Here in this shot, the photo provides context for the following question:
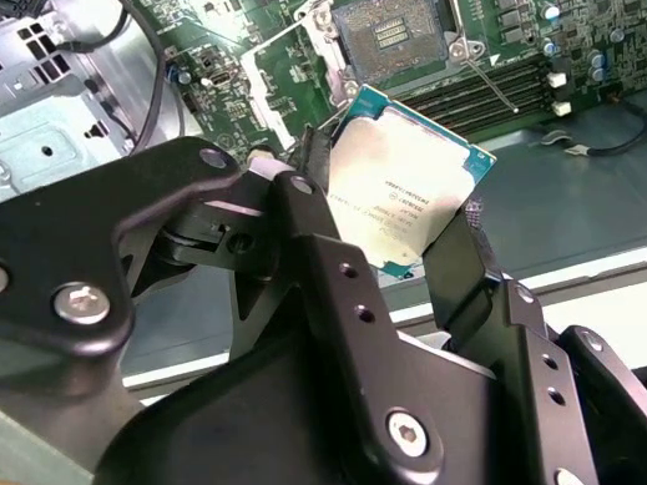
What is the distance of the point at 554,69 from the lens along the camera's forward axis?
28.8cm

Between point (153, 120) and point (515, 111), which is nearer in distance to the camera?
point (153, 120)

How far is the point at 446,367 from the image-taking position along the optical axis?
0.089m

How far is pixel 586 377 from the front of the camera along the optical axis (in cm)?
10.5

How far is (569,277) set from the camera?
21.0 centimetres

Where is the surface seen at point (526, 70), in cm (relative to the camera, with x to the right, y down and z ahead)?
(12.8, -10.8, 29.9)

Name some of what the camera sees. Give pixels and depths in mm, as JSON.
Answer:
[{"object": "thin locking lever", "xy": [488, 79], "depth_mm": 304}, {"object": "cpu", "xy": [407, 188], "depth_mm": 145}]

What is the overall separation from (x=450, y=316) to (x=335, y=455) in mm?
78

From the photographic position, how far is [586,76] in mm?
300

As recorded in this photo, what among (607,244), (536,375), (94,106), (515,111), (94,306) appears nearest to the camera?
(94,306)

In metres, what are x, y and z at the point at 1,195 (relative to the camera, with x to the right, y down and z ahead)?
(-0.183, -0.027, 0.286)

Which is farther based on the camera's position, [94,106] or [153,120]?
[153,120]

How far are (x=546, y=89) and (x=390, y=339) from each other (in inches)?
11.33

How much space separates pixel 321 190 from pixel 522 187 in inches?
8.12

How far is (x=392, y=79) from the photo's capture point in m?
0.310

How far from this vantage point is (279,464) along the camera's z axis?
59 mm

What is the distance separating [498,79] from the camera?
0.304 meters

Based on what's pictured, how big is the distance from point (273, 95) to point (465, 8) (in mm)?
131
